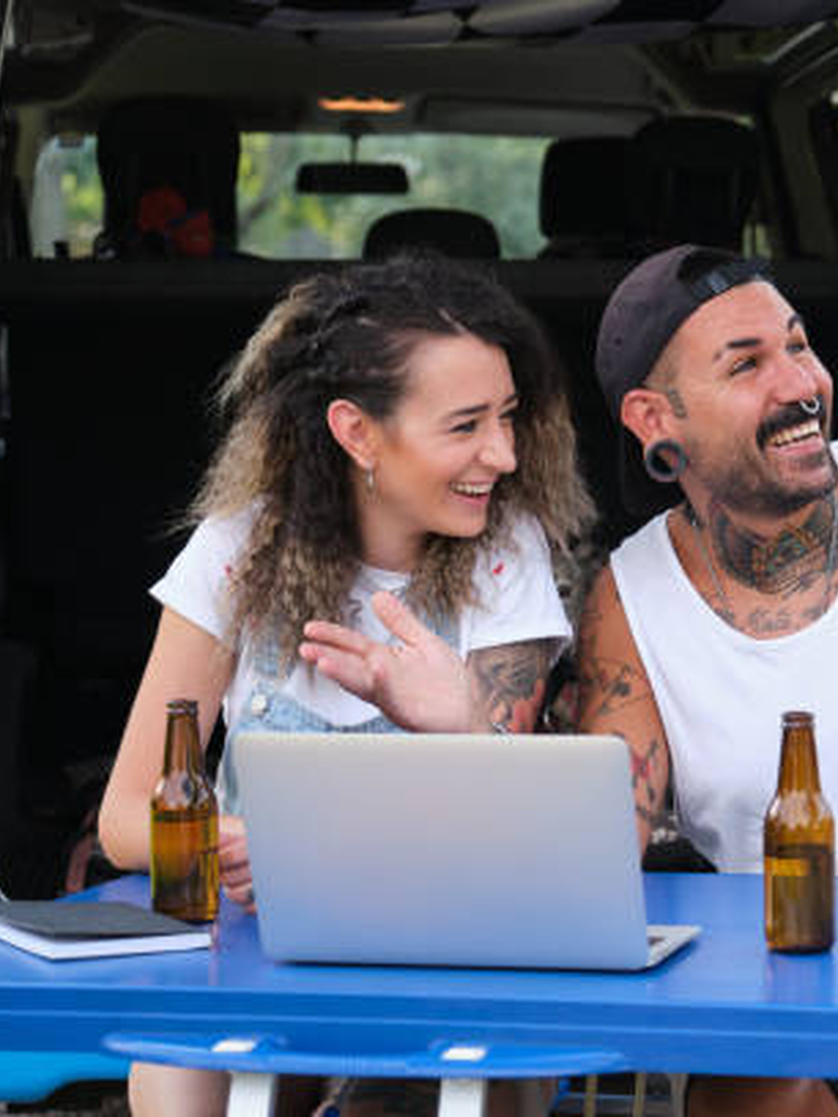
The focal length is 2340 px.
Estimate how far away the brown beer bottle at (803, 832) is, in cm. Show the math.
Edges: (799, 711), (799, 955)
Actual size: about 23.8 cm
Apparent size = 955 - 711 = 244 px
Depth = focal length * actual size / apparent size = 2340 * 23.8 / 244 = 228.2 cm
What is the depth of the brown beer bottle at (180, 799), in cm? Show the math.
Edges: (184, 699), (184, 923)
Actual size: about 24.0 cm
Apparent size = 923 - 699 = 224 px
Depth = focal length * actual size / apparent size = 2340 * 24.0 / 224 = 250.7 cm
